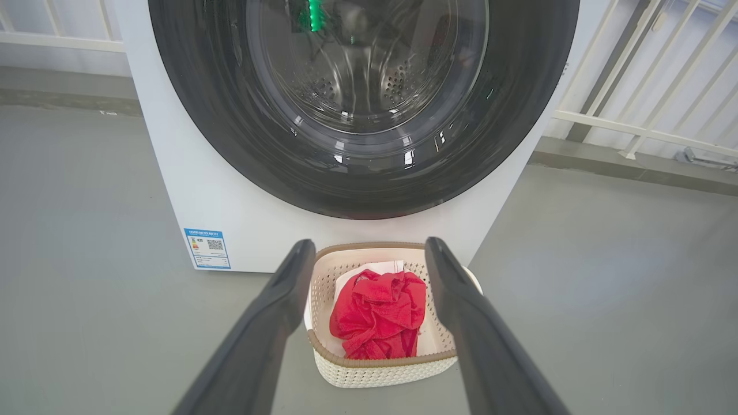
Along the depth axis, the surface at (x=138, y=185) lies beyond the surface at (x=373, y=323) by 0.24 m.
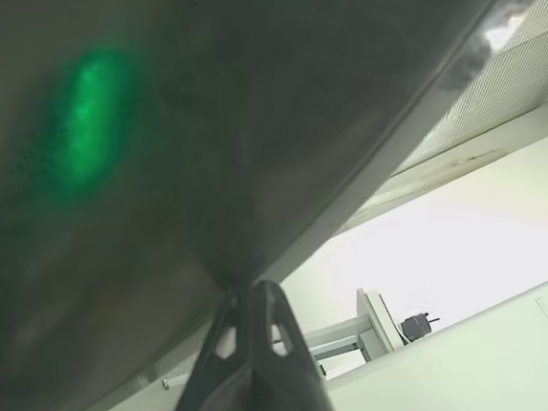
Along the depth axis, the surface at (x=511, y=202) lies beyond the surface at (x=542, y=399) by 1.19 m.
